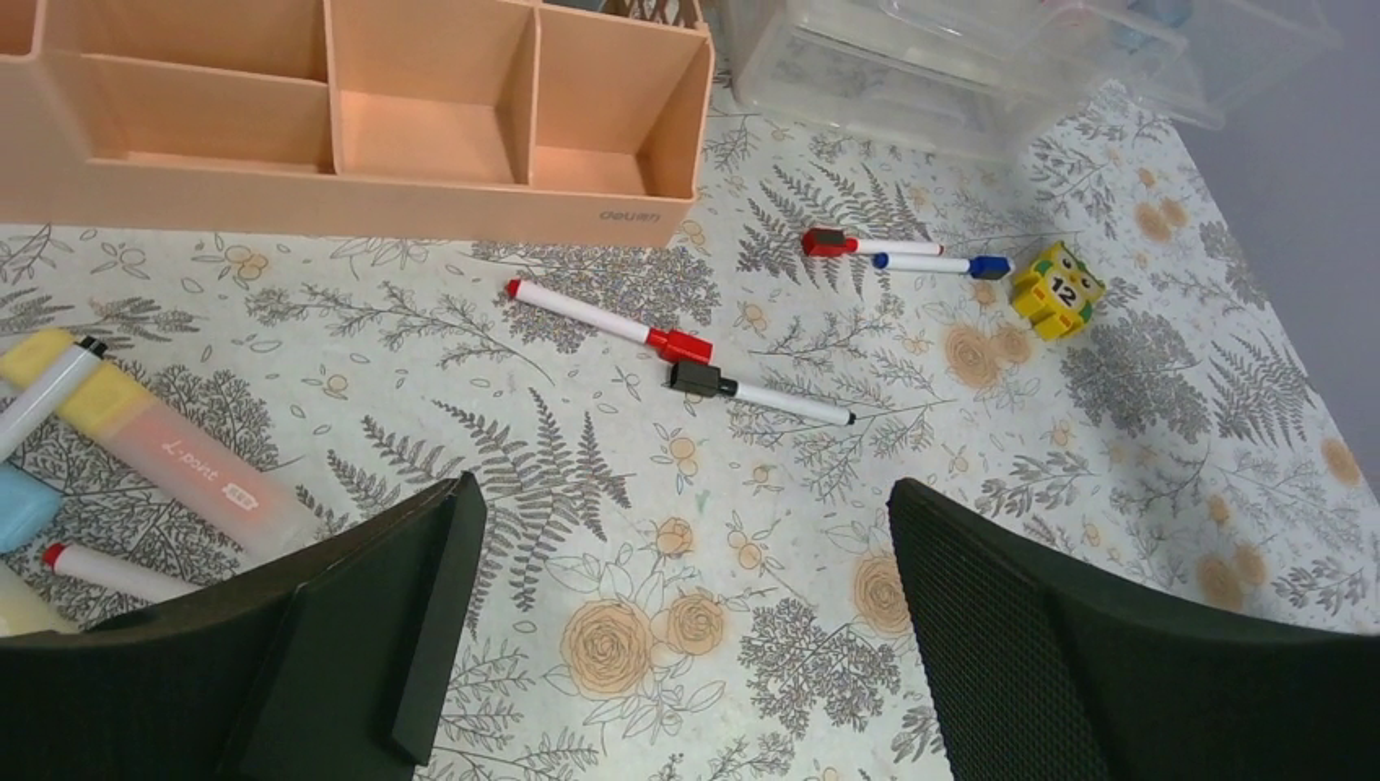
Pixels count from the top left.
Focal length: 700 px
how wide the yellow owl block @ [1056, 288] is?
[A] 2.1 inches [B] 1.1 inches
A
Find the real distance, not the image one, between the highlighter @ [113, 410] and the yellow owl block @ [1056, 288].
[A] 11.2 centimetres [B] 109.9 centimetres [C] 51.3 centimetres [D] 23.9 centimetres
C
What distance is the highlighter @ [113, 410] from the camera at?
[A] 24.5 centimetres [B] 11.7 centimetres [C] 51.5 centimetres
A
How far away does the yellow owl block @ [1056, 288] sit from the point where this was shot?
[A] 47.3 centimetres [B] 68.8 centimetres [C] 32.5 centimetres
A
